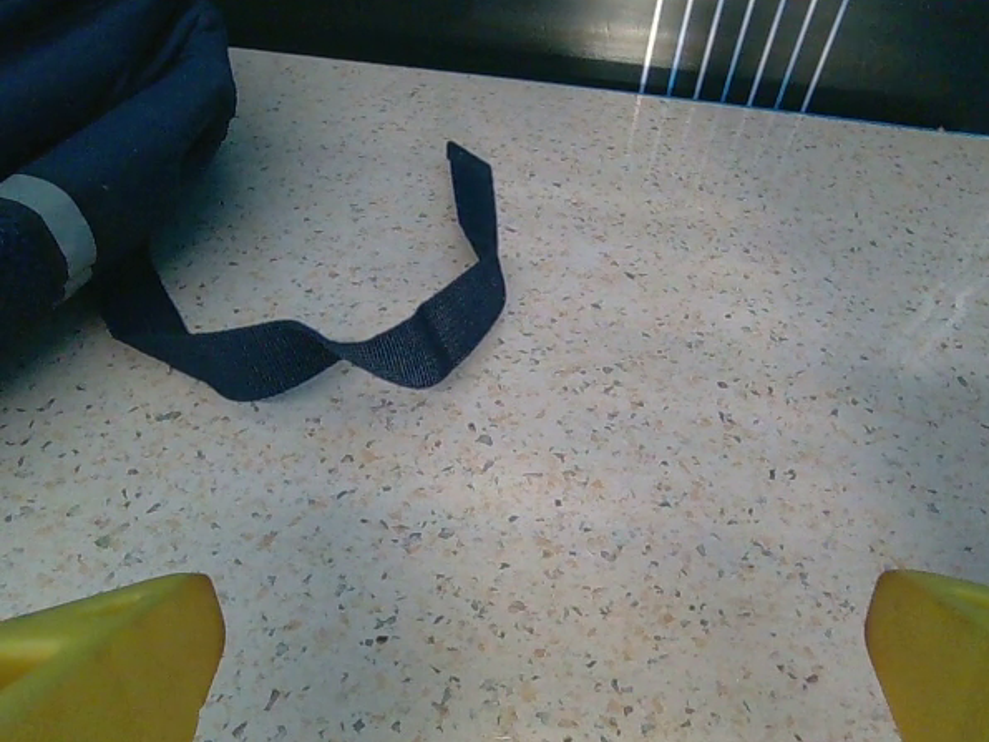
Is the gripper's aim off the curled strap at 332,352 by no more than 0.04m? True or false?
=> false
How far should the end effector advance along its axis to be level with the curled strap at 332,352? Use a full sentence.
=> Ignoring sideways offset, the curled strap at 332,352 is ahead of the fingertips along the tool axis by 0.113m.
